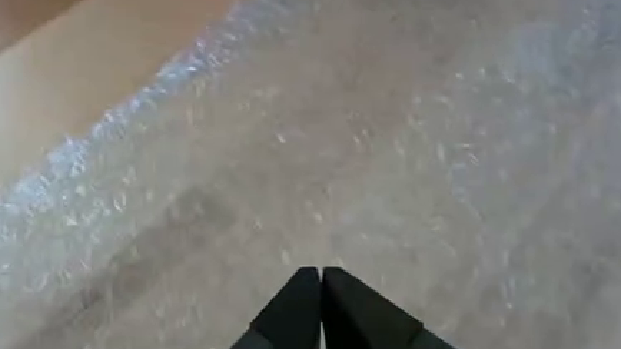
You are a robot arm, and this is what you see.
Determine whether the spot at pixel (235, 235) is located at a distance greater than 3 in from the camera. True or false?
True.

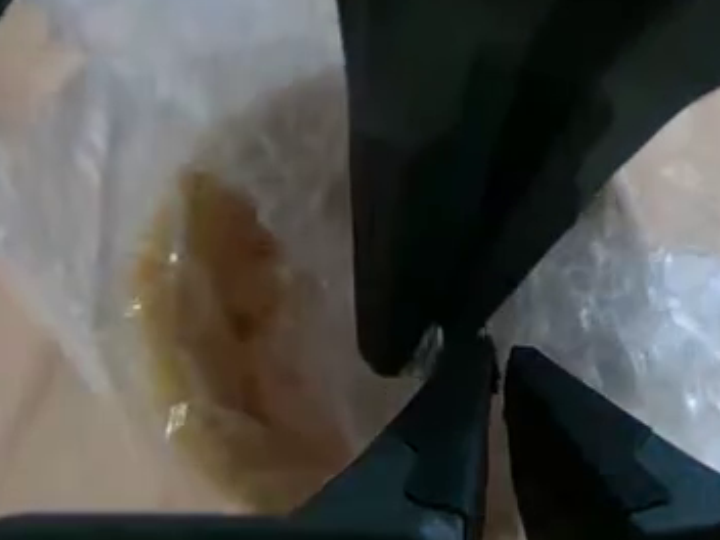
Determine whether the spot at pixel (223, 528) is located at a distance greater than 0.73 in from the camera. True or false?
True.

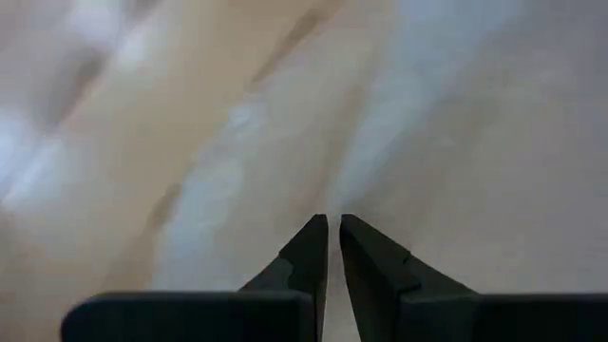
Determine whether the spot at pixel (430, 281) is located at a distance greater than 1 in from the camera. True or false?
True.

